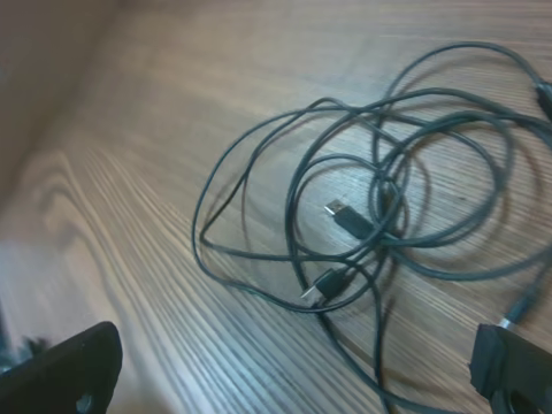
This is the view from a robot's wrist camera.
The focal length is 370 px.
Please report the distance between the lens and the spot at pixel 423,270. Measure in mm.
219 millimeters.
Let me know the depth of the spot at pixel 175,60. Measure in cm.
51 centimeters.
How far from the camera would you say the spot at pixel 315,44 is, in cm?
35 centimeters.
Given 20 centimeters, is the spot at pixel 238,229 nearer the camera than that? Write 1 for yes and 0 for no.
0
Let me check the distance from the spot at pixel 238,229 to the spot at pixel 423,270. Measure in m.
0.17 meters.
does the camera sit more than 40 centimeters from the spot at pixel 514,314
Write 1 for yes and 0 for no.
0
